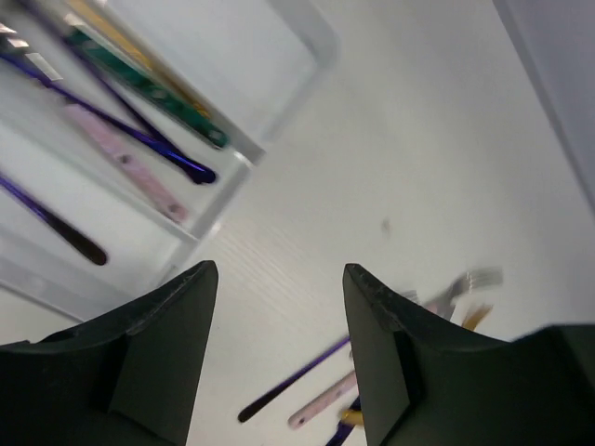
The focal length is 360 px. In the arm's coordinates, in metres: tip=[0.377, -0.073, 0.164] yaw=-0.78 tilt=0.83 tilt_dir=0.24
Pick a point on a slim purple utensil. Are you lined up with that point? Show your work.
Slim purple utensil: at (253, 408)
Where the gripper would land if lowered straight down: (191, 217)
Error right in the picture ≈ 0.047 m
Error up in the picture ≈ -0.183 m
Picture right, in the arm's axes = (cos(yaw), sin(yaw)) = (cos(-0.78), sin(-0.78)) = (0.711, -0.703)
Picture up, in the arm's axes = (-sin(yaw), cos(yaw)) = (0.703, 0.711)
Move = error right × picture right + error up × picture up = 0.047 × (0.711, -0.703) + (-0.183) × (0.703, 0.711) = (-0.095, -0.163) m
New position = tip + move = (0.377, -0.073) + (-0.095, -0.163) = (0.282, -0.236) m
Distance to move = √((-0.095)² + (-0.163)²) = 0.189 m
Lined up (within 0.02 m)? 0.189 ≥ 0.02, so no
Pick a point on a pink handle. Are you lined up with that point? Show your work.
Pink handle: at (110, 144)
Where the gripper would land if lowered straight down: (191, 217)
Error right in the picture ≈ -0.051 m
Error up in the picture ≈ 0.054 m
Picture right, in the arm's axes = (cos(yaw), sin(yaw)) = (cos(-0.78), sin(-0.78)) = (0.711, -0.703)
Picture up, in the arm's axes = (-sin(yaw), cos(yaw)) = (0.703, 0.711)
Move = error right × picture right + error up × picture up = -0.051 × (0.711, -0.703) + 0.054 × (0.703, 0.711) = (0.002, 0.074) m
New position = tip + move = (0.377, -0.073) + (0.002, 0.074) = (0.379, 0.001) m
Distance to move = √(0.002² + 0.074²) = 0.074 m
Lined up (within 0.02 m)? 0.074 ≥ 0.02, so no
